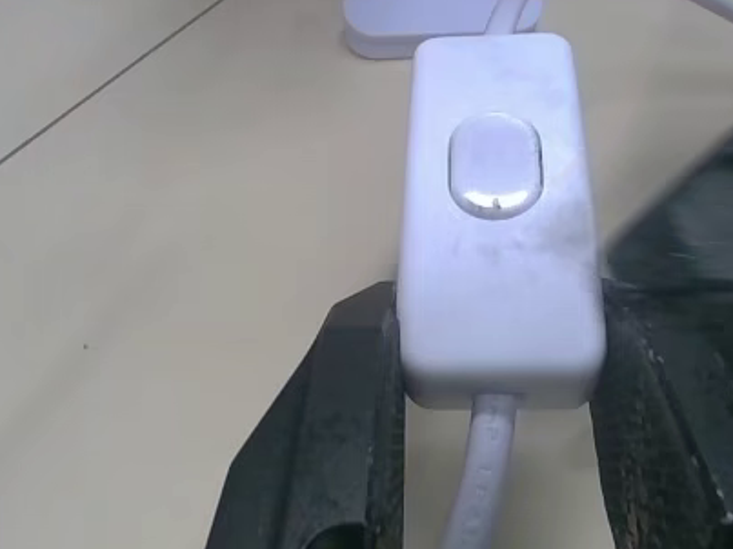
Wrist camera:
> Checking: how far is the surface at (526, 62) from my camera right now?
3.9 inches
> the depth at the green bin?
Green bin not found
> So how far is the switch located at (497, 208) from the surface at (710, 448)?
1.5 inches
